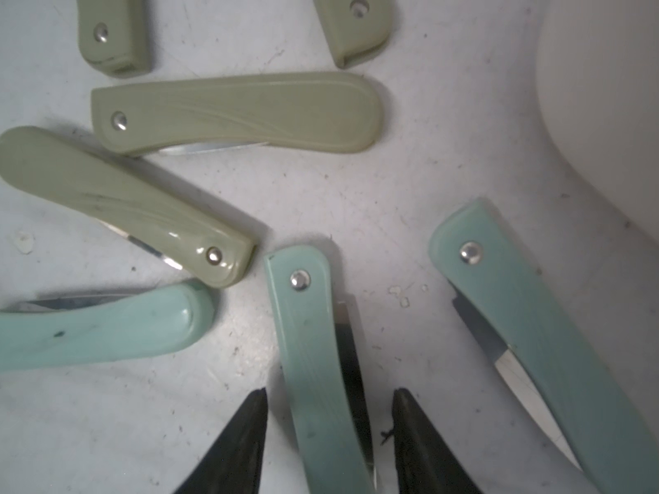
- Estimate the distance from the fingertips to the pale mint fruit knife at column 552, row 369. A rough figure will do.
- 3 inches
